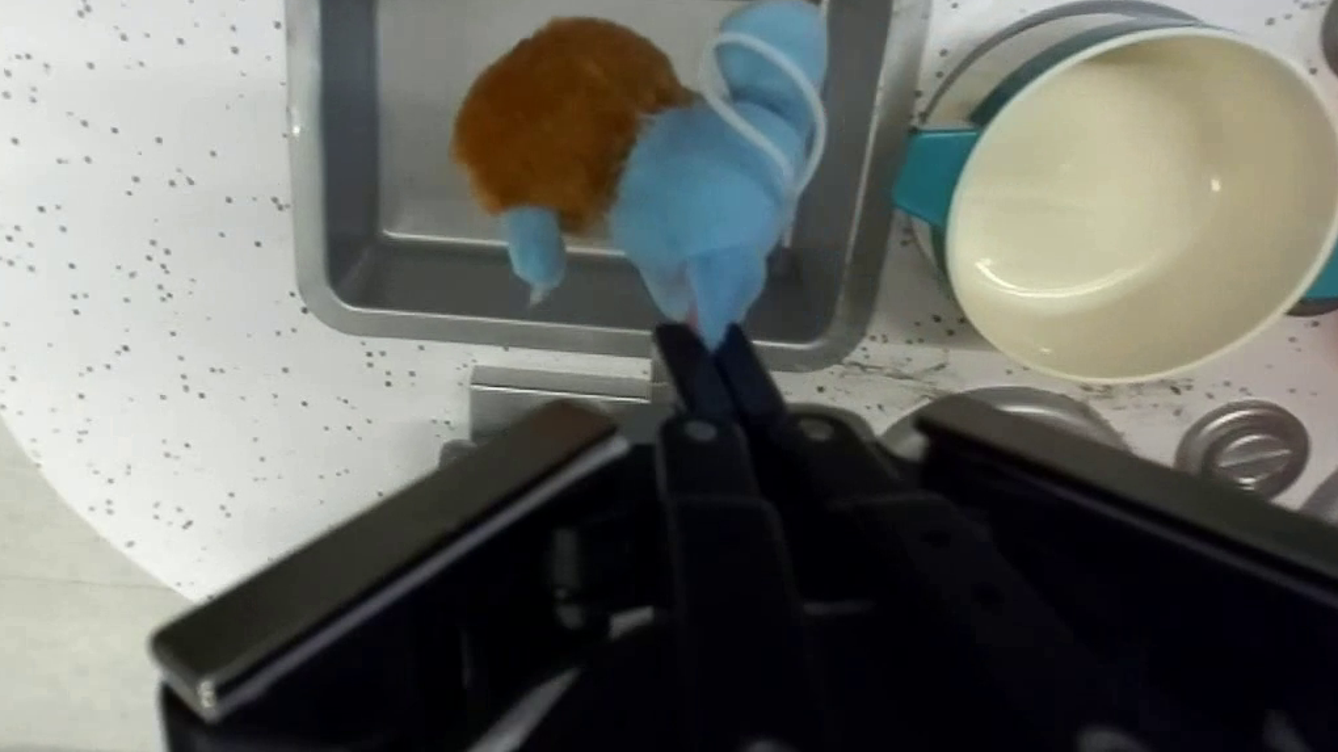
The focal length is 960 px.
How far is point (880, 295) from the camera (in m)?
0.411
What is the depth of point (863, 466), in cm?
12.0
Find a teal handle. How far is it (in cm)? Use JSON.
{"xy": [938, 146], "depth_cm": 31.9}
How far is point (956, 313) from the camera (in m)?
0.408
